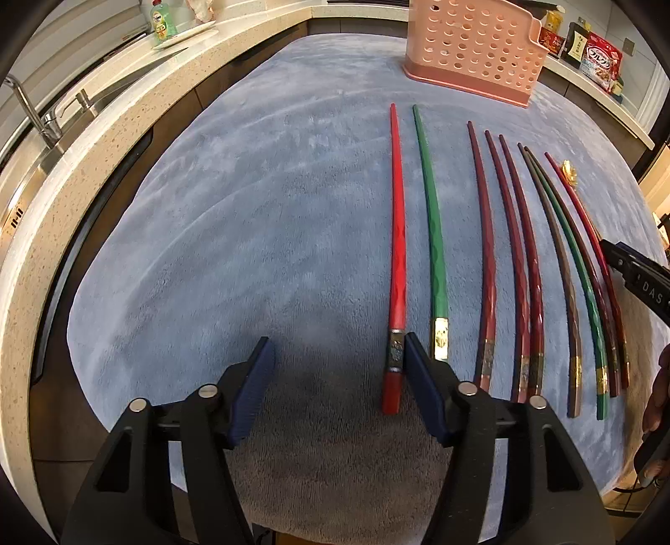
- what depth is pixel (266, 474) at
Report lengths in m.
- Roughly 0.092 m.
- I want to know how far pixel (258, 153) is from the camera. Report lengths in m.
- Roughly 0.177 m.
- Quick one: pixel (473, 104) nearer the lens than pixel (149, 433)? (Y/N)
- N.
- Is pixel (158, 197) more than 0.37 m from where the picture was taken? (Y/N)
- N.
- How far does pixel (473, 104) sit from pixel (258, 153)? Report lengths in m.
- Roughly 0.242 m.
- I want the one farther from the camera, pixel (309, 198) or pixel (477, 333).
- Pixel (309, 198).
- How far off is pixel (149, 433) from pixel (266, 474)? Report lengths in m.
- Roughly 0.069 m.
